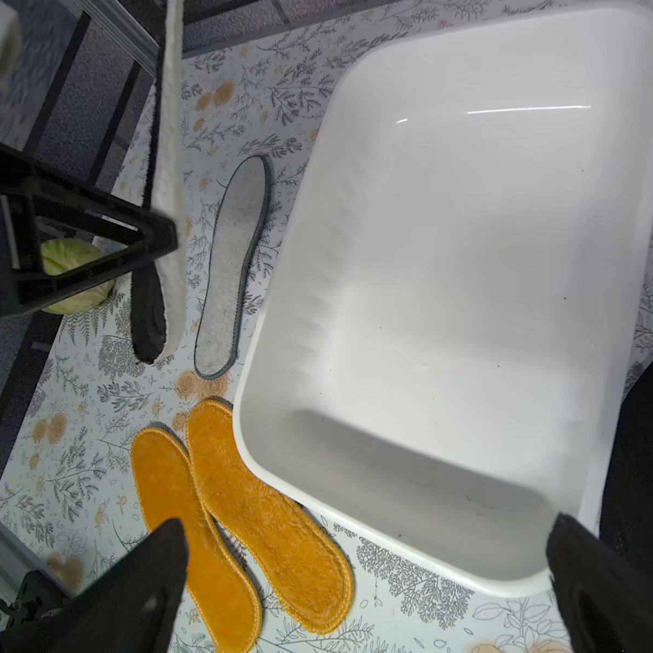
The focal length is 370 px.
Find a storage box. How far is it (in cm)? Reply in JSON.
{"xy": [460, 283], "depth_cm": 30.6}
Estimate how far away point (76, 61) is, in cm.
58.8
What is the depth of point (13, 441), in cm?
57.9
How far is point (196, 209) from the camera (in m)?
0.496
